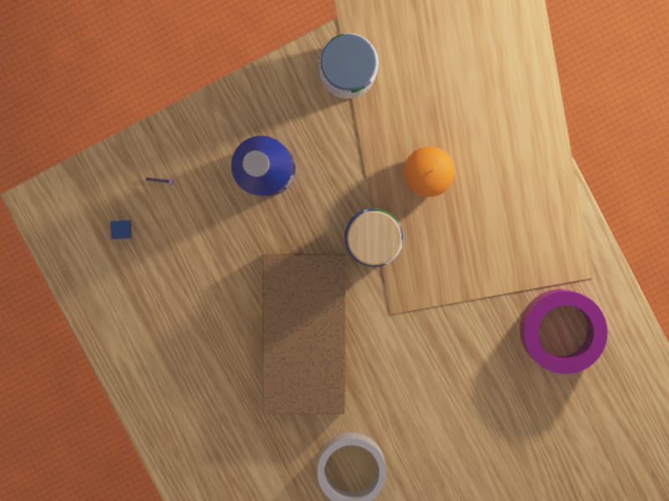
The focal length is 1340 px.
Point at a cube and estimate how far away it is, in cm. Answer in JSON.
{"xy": [120, 229], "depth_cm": 185.2}
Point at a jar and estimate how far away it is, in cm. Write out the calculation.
Location: (348, 65)
Endpoints: (348, 33), (348, 98)
Size in pixels = 98 − 33 = 65 px
True size ≈ 8.7 cm
Depth = focal length × true size ÷ size in pixels = 1340 × 8.7 ÷ 65 = 179.4 cm
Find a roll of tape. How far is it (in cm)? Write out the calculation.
Location: (348, 441)
Endpoints: (318, 466), (385, 466)
Size in pixels = 385 − 318 = 67 px
True size ≈ 9.2 cm
Depth = focal length × true size ÷ size in pixels = 1340 × 9.2 ÷ 67 = 184.0 cm
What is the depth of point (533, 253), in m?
1.874
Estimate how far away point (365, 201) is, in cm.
187.4
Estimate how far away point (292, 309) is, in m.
1.846
